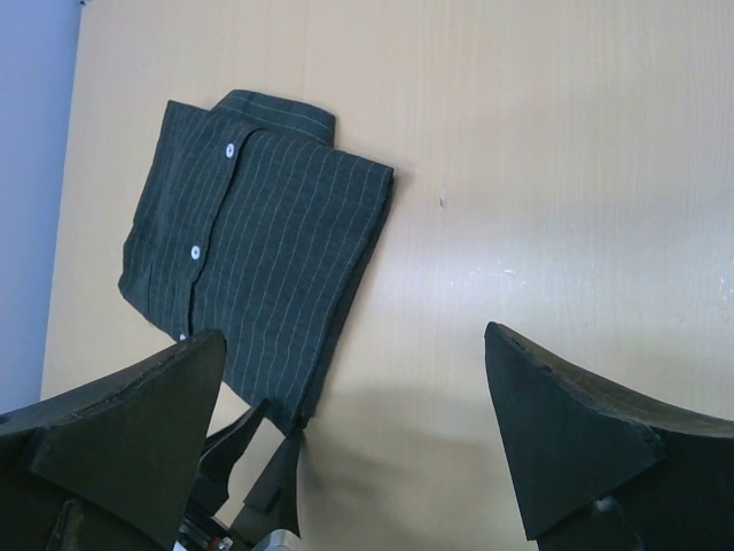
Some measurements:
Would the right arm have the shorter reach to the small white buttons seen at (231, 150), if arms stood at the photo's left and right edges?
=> no
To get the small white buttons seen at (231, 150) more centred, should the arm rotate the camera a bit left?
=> yes
